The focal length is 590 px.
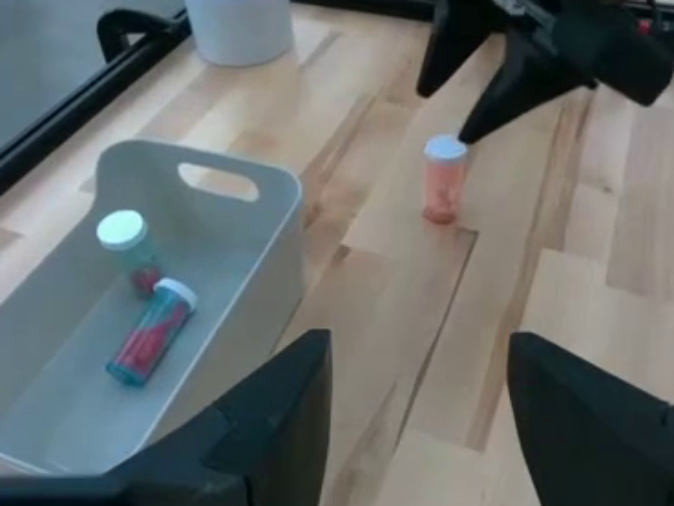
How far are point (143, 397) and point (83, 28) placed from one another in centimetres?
264.1

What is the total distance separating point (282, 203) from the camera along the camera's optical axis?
1.171ft

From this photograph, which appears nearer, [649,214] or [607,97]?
[649,214]

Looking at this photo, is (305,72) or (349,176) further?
(305,72)

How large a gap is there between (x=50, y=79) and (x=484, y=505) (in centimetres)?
247.0

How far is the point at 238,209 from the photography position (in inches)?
14.90

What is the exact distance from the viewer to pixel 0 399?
0.332 m

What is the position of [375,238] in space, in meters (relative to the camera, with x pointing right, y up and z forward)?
(0.027, 0.010, 0.414)

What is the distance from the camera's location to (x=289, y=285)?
13.81 inches

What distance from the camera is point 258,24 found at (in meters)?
0.553

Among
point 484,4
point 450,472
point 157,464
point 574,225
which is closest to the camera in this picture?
point 157,464

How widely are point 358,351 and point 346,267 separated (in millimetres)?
66

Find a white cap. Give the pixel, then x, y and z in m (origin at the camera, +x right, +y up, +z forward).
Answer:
(446, 148), at (0.071, 0.067, 0.377)

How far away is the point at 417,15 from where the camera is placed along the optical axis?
0.613 metres

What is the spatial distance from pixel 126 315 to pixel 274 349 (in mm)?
102

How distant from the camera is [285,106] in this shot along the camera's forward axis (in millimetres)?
528

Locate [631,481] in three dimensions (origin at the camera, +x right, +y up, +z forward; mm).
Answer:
(33, -26, 64)

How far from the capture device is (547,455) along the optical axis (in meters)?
0.086
